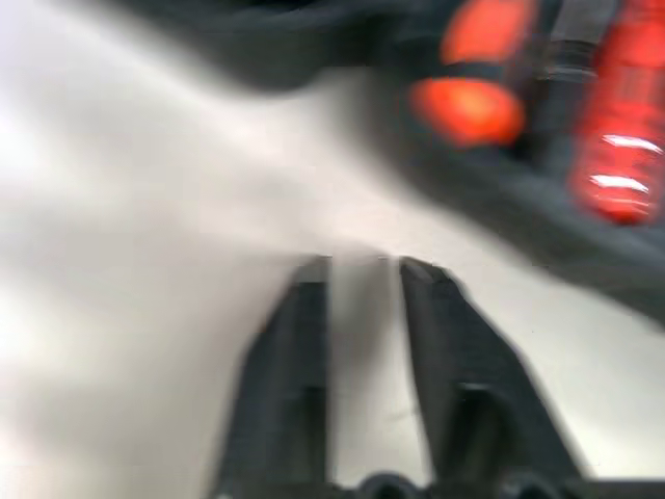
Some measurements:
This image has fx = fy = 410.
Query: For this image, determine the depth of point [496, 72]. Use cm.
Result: 10.1 cm.
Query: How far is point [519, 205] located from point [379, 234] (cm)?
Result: 3.4 cm.
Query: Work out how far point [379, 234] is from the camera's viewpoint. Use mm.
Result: 105 mm.
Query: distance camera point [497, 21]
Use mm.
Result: 105 mm.
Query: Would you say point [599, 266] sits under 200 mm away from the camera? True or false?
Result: True.
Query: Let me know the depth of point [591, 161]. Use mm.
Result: 99 mm.
